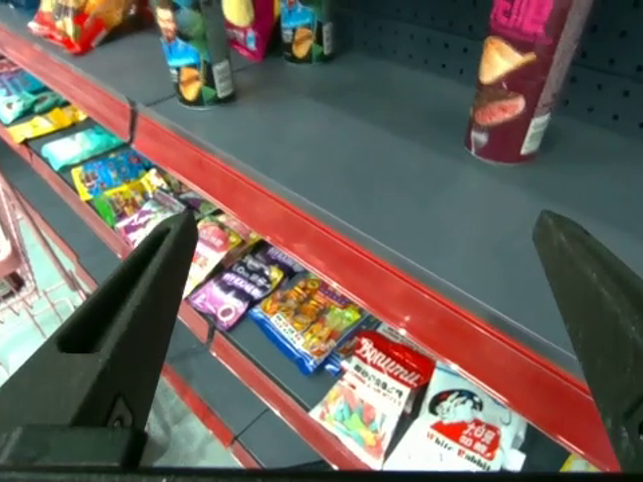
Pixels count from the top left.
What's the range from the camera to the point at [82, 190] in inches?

41.0 inches

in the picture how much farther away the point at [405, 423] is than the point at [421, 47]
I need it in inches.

3.5 inches

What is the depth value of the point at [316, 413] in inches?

25.6 inches

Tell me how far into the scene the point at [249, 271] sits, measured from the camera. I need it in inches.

33.4 inches

